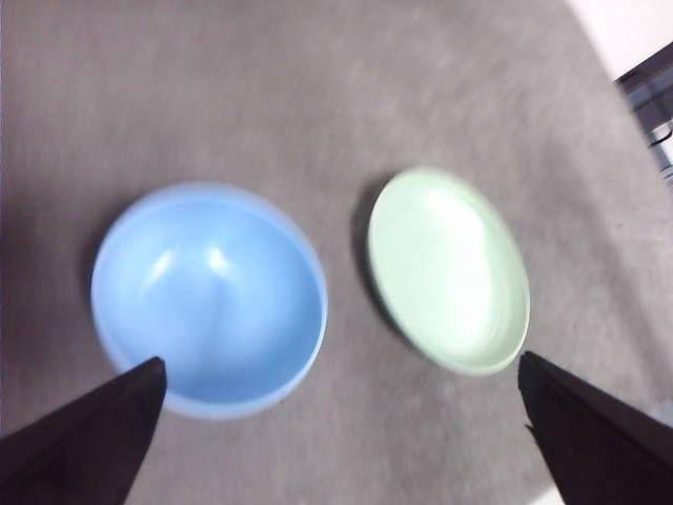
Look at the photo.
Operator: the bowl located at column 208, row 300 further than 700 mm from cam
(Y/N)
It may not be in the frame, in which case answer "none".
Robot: N
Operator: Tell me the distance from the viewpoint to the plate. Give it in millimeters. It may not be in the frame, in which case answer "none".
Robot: 466
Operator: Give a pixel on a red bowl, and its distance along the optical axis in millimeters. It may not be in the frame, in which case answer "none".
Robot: none
